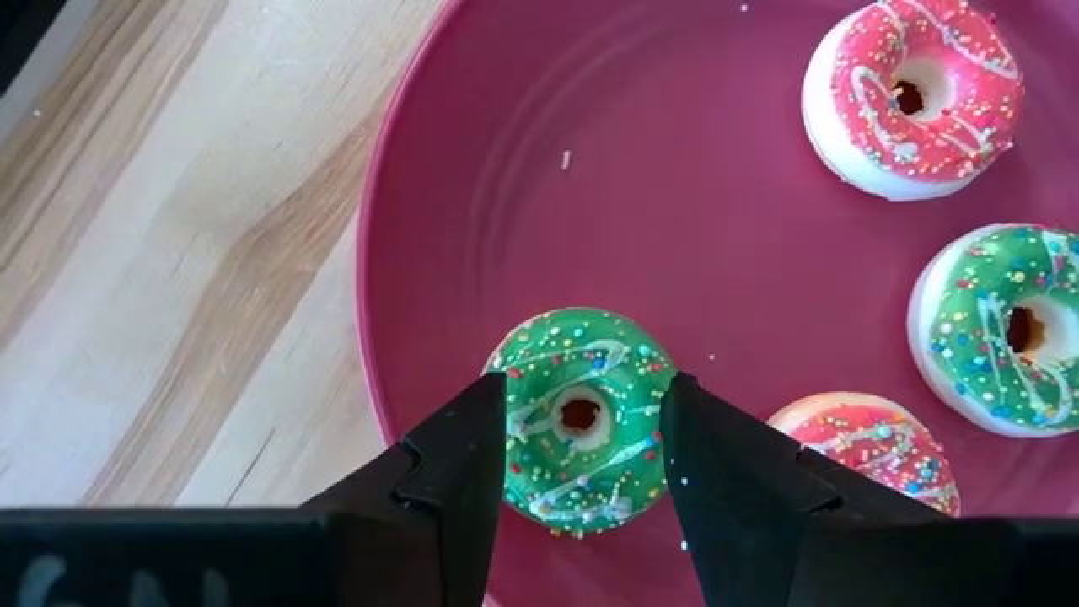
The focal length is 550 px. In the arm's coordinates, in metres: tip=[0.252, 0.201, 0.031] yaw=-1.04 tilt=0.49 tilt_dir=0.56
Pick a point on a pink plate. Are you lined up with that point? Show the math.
Pink plate: at (695, 228)
Spot straight below the gripper: (590, 402)
Gap right in the image: about 0.028 m
Gap up in the image: about 0.044 m
Image right, in the arm's axes = (cos(yaw), sin(yaw)) = (cos(-1.04), sin(-1.04)) = (0.506, -0.862)
Image up, in the arm's axes = (-sin(yaw), cos(yaw)) = (0.862, 0.506)
Move = gap right * image right + gap up * image up = 0.028 * (0.506, -0.862) + 0.044 * (0.862, 0.506) = (0.052, -0.002) m
Target = tip + move = (0.252, 0.201) + (0.052, -0.002) = (0.304, 0.199) m
Length of the move = sqrt(0.052^2 + (-0.002)^2) = 0.052 m
Lined up (within 0.02 m)? 0.052 >= 0.02, so no
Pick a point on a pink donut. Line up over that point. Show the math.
Pink donut: at (912, 90)
Spot straight below the gripper: (590, 402)
Gap right in the image: about 0.080 m
Gap up in the image: about 0.075 m
Image right, in the arm's axes = (cos(yaw), sin(yaw)) = (cos(-1.04), sin(-1.04)) = (0.506, -0.862)
Image up, in the arm's axes = (-sin(yaw), cos(yaw)) = (0.862, 0.506)
Move = gap right * image right + gap up * image up = 0.080 * (0.506, -0.862) + 0.075 * (0.862, 0.506) = (0.105, -0.031) m
Target = tip + move = (0.252, 0.201) + (0.105, -0.031) = (0.357, 0.170) m
Length of the move = sqrt(0.105^2 + (-0.031)^2) = 0.109 m
Lined up to begin with (within 0.02 m)? 0.109 >= 0.02, so no
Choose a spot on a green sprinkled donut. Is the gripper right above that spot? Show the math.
Green sprinkled donut: at (995, 302)
Spot straight below the gripper: (590, 402)
Gap right in the image: about 0.091 m
Gap up in the image: about 0.022 m
Image right, in the arm's axes = (cos(yaw), sin(yaw)) = (cos(-1.04), sin(-1.04)) = (0.506, -0.862)
Image up, in the arm's axes = (-sin(yaw), cos(yaw)) = (0.862, 0.506)
Move = gap right * image right + gap up * image up = 0.091 * (0.506, -0.862) + 0.022 * (0.862, 0.506) = (0.065, -0.067) m
Target = tip + move = (0.252, 0.201) + (0.065, -0.067) = (0.317, 0.134) m
Length of the move = sqrt(0.065^2 + (-0.067)^2) = 0.093 m
Lined up (within 0.02 m)? 0.093 >= 0.02, so no
